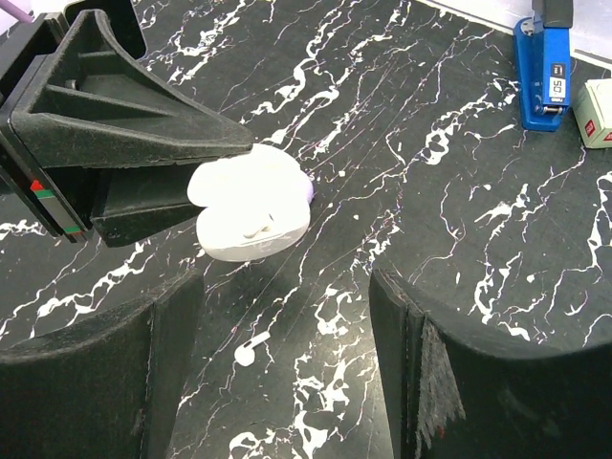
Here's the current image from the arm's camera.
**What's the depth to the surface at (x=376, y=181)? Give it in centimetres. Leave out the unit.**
36

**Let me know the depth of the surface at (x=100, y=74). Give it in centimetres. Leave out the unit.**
17

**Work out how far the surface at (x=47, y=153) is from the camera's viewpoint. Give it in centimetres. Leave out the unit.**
14

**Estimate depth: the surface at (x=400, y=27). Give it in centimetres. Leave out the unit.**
44

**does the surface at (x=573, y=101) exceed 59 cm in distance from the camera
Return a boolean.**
False

